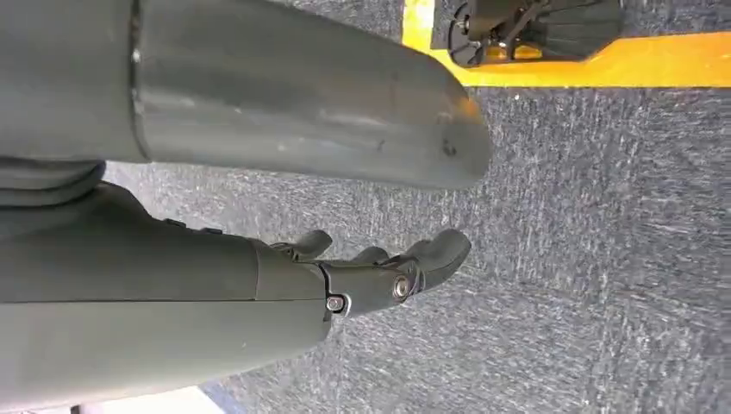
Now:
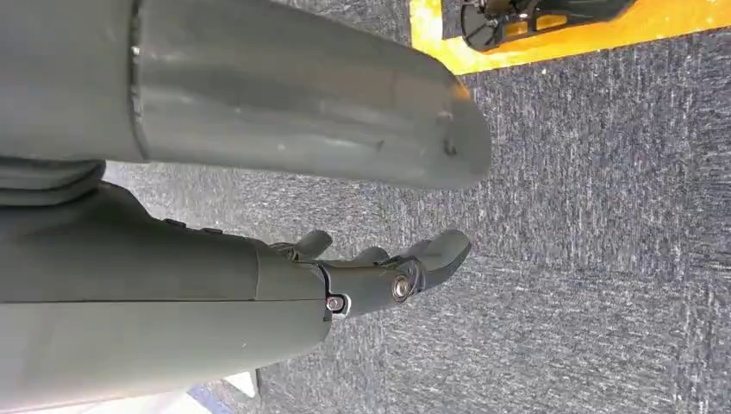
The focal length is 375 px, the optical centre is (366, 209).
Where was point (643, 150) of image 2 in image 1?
[590, 185]
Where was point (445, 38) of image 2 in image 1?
[433, 48]
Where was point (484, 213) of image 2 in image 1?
[446, 219]
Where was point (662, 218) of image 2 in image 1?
[596, 248]
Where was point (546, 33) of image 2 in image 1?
[523, 62]
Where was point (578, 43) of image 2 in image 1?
[550, 77]
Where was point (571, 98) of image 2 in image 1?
[536, 126]
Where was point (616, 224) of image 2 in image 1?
[558, 247]
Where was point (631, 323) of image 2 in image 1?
[558, 335]
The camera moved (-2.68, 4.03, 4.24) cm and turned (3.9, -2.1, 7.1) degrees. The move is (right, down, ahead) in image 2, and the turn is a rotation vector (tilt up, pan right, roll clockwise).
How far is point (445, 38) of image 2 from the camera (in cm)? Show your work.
Match in image 1: (433, 48)
Lens distortion: small
Corrected for the turn = (433, 48) rotated by (-3.9, 2.1, -7.1) degrees = (427, 69)
Parallax in y = 69 - 38 = 31 px
Pixels from centre = 69 - 209 = -140 px
Depth = (focal length * move down - pixels from centre * move ahead) / parallax = (375 * 4.03 - (-140) * 4.24) / 31 = (1511.25 - (-593.6)) / 31 = 2104.85 / 31 = 67.9 cm
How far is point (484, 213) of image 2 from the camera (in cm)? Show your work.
Match in image 1: (446, 219)
Lens distortion: small
Corrected for the turn = (446, 219) rotated by (-3.9, 2.1, -7.1) degrees = (463, 234)
Parallax in x = 463 - 484 = -21 px
Pixels from centre = 463 - 366 = 97 px
Depth = (focal length * move right - pixels from centre * move ahead) / parallax = (375 * (-2.68) - 97 * 4.24) / (-21) = (-1005 - 411.28) / (-21) = -1416.28 / (-21) = 67.4 cm
